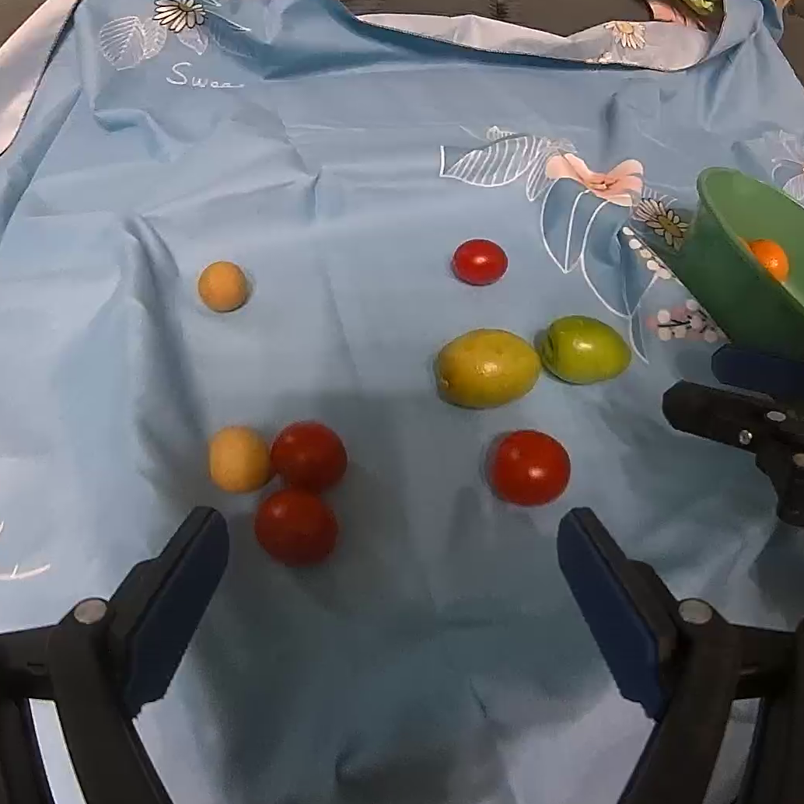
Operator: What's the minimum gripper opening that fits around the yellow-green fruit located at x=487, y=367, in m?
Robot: Around 0.047 m
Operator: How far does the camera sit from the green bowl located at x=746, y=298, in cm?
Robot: Around 19.4 cm
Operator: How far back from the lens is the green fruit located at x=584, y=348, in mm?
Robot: Around 208 mm
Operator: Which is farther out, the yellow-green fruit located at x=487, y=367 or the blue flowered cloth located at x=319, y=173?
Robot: The blue flowered cloth
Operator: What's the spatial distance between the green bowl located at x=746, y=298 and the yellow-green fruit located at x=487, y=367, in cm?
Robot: Around 14.7 cm
